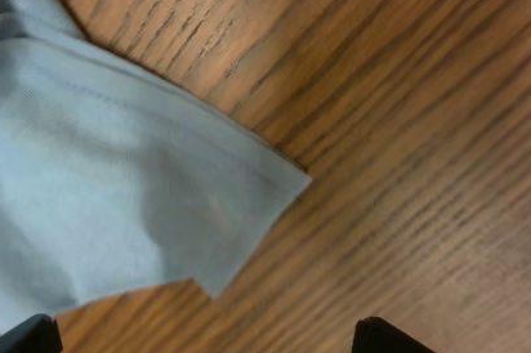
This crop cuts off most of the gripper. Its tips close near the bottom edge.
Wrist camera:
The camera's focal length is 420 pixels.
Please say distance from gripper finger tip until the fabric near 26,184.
10.0cm.

